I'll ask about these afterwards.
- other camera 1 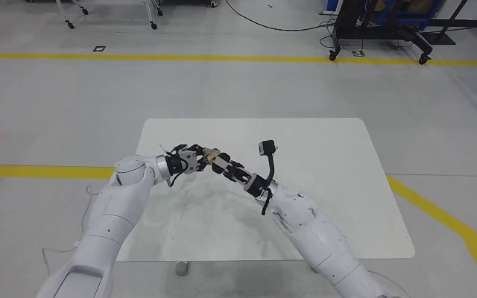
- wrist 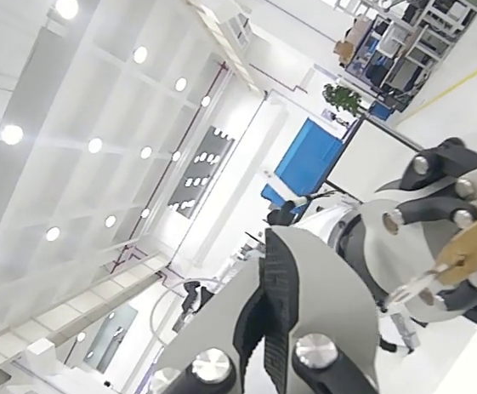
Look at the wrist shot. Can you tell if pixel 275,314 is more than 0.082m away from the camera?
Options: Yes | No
Yes
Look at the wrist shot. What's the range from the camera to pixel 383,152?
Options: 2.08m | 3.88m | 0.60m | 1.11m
2.08m
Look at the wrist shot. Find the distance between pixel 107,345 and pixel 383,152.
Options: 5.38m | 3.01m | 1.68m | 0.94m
5.38m
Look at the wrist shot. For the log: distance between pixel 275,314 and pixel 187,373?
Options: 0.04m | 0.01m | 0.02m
0.04m
